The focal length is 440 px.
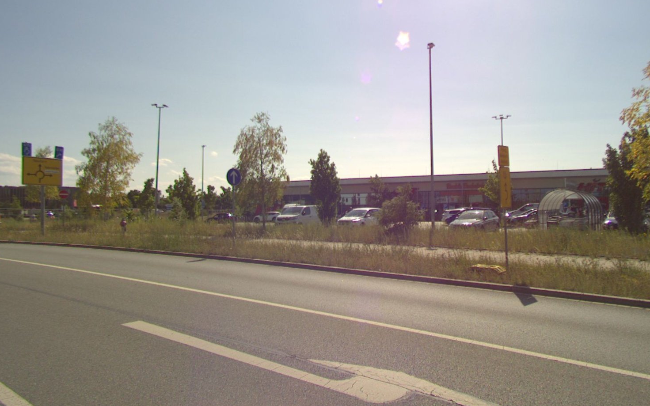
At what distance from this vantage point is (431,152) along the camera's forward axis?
2408 centimetres

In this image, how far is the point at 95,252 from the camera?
1614 centimetres

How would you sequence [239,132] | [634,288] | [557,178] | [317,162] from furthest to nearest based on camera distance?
[557,178]
[317,162]
[239,132]
[634,288]

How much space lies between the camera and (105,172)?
31.3 metres

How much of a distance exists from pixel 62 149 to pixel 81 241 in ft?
22.7

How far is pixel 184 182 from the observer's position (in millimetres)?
34879

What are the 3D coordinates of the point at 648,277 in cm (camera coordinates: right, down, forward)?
(607, 136, 812)

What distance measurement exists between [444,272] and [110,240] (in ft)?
43.6

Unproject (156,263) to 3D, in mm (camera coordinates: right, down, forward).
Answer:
(-4639, 1617, 12334)

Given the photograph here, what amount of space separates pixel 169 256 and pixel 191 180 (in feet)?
73.2

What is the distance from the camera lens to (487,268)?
9.62 m

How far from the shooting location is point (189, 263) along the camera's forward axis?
41.2ft

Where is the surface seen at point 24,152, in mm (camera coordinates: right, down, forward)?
(-14883, -2462, 22218)

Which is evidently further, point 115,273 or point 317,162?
point 317,162

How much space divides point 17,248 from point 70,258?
6772 millimetres

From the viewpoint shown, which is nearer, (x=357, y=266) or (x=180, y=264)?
(x=357, y=266)

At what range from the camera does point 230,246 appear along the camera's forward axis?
15.8 m

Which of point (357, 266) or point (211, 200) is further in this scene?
point (211, 200)

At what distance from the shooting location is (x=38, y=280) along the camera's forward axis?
9066mm

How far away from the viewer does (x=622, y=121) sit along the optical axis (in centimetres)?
1322

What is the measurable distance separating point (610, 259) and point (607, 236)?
244 centimetres

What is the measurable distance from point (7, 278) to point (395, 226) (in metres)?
12.9

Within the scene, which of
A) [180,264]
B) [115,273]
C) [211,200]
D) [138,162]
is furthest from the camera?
[211,200]
